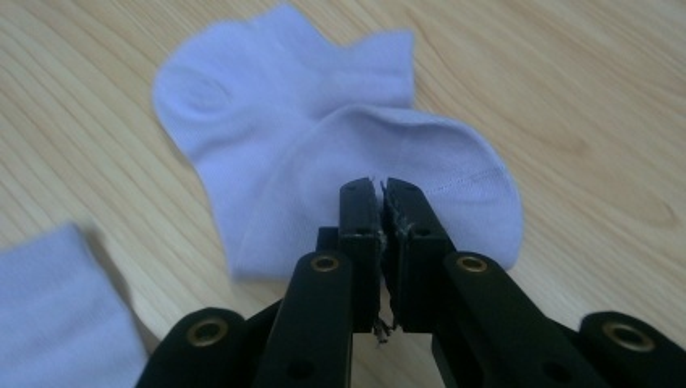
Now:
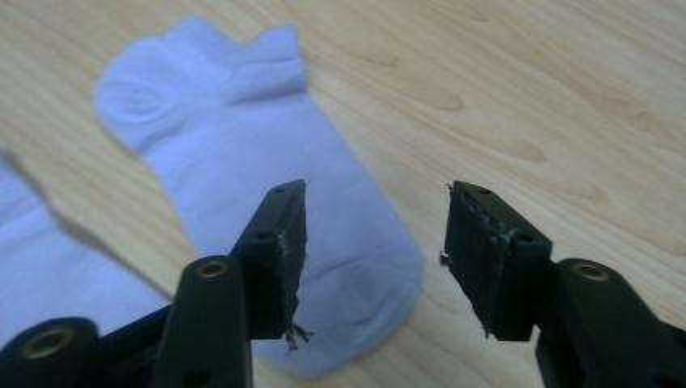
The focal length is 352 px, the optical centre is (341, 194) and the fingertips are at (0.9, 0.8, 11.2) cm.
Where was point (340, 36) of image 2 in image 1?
[510, 106]
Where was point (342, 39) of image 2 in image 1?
[512, 111]
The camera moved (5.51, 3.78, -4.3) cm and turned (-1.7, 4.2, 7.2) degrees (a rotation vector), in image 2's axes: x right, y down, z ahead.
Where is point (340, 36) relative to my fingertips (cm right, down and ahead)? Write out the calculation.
In image 1: (510, 106)
Lens distortion: small
With the camera's turn undone = (510, 106) rotated by (1.7, -4.2, -7.2) degrees = (468, 79)
Disparity in x = 468 - 340 = 128 px
Pixels from centre = 468 - 341 = 127 px
Depth = (focal length × move right - pixels from centre × move ahead) / disparity = (352 × 5.51 - 127 × (-4.3)) / 128 = (1939.52 - (-546.1)) / 128 = 2485.62 / 128 = 19.4 cm
Right of the camera = (x - centre x) × depth / focal length = (340 - 341) × 19.4 / 352 = -0.1 cm
Down from the camera = (y - centre y) × depth / focal length = (36 - 194) × 19.4 / 352 = -8.7 cm
Offset = (right, down, depth) - fingertips = (-0.1, -8.7, 19.4) - (0.9, 0.8, 11.2) = (-1.0, -9.5, 8.2) cm
Between the fingers? no
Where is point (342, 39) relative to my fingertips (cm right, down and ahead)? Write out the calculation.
In image 1: (512, 111)
Lens distortion: small
With the camera's turn undone = (512, 111) rotated by (1.7, -4.2, -7.2) degrees = (470, 84)
Disparity in x = 470 - 342 = 128 px
Pixels from centre = 470 - 341 = 129 px
Depth = (focal length × move right - pixels from centre × move ahead) / disparity = (352 × 5.51 - 129 × (-4.3)) / 128 = (1939.52 - (-554.7)) / 128 = 2494.22 / 128 = 19.5 cm
Right of the camera = (x - centre x) × depth / focal length = (342 - 341) × 19.5 / 352 = 0.1 cm
Down from the camera = (y - centre y) × depth / focal length = (39 - 194) × 19.5 / 352 = -8.6 cm
Offset = (right, down, depth) - fingertips = (0.1, -8.6, 19.5) - (0.9, 0.8, 11.2) = (-0.8, -9.4, 8.3) cm
Between the fingers? no
